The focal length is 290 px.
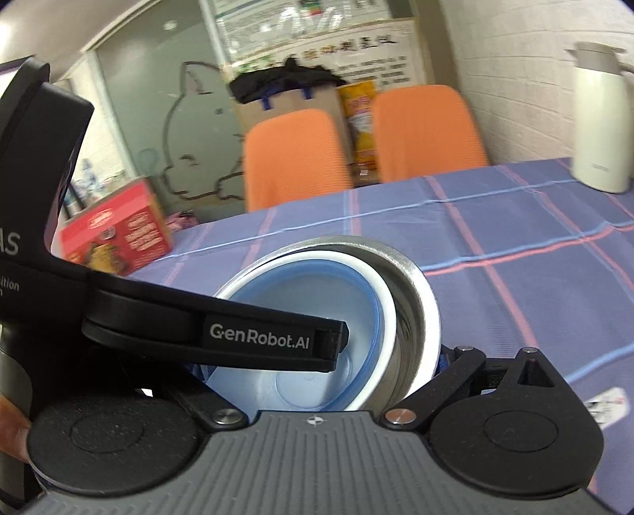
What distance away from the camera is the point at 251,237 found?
48.7 centimetres

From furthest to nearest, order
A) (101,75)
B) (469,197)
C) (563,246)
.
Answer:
(101,75)
(469,197)
(563,246)

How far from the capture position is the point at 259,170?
957mm

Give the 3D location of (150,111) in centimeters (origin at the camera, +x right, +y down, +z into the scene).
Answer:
(-95.1, -83.9, 132.8)

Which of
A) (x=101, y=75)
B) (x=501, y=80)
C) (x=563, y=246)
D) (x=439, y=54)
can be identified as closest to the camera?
(x=563, y=246)

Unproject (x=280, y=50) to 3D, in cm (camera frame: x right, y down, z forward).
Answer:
(-17.1, -96.1, 110.7)

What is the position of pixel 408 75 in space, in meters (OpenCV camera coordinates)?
(0.417, -0.844, 1.128)

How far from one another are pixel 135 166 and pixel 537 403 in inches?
78.62

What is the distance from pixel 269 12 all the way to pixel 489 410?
1.520m

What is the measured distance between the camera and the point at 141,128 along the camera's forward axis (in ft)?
4.543

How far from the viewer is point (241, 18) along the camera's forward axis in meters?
1.010

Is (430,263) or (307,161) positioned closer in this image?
(430,263)

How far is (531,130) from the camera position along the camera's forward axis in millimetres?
656

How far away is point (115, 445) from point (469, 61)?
4.488 ft

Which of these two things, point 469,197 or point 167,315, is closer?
point 167,315

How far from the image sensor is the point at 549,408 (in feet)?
0.152

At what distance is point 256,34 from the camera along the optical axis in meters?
1.062

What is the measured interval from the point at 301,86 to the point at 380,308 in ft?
3.851

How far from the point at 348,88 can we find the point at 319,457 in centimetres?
135.7

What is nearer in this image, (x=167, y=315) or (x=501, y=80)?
(x=167, y=315)

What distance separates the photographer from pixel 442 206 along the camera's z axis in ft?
1.325

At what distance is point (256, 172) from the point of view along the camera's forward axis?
96.0cm

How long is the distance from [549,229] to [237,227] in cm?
50.9
